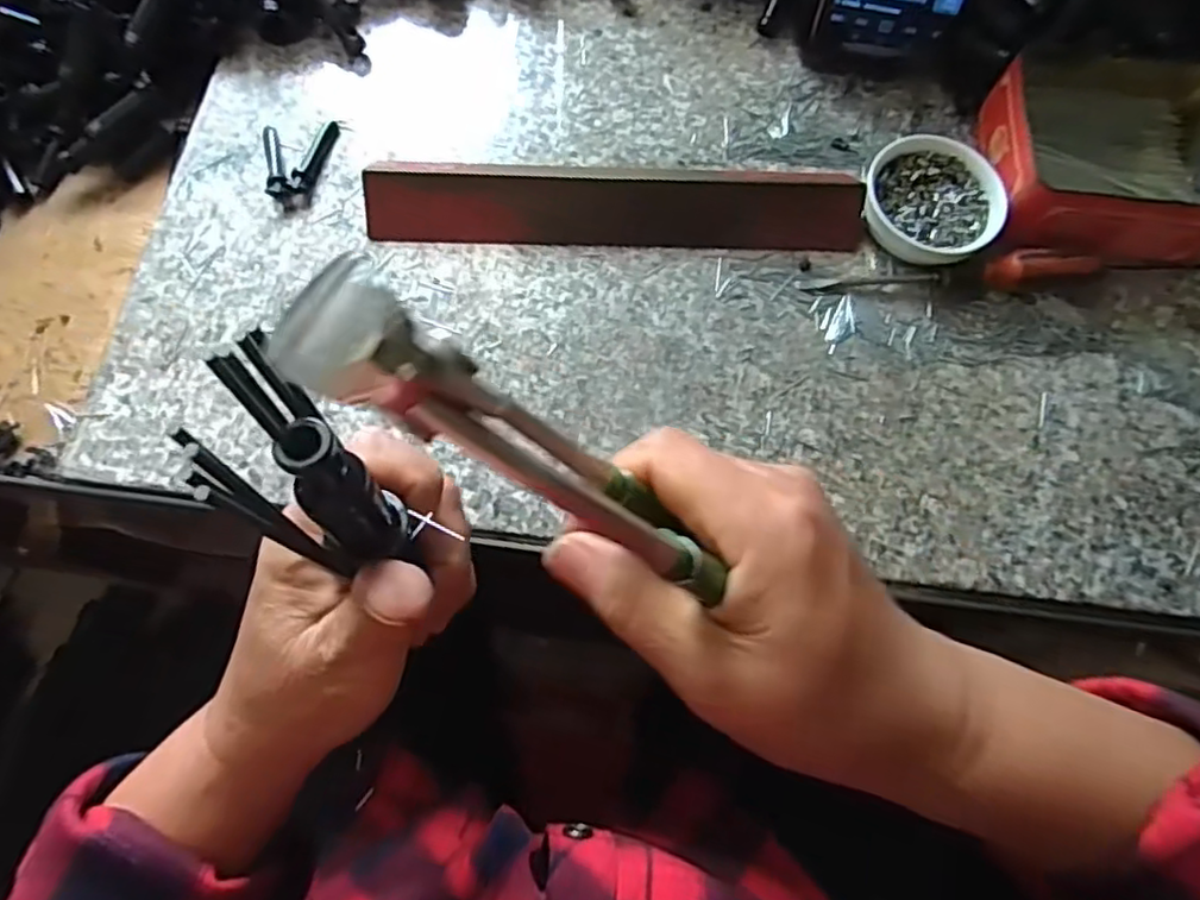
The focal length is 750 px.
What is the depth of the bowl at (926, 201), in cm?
40.4
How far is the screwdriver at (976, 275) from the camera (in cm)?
39.1
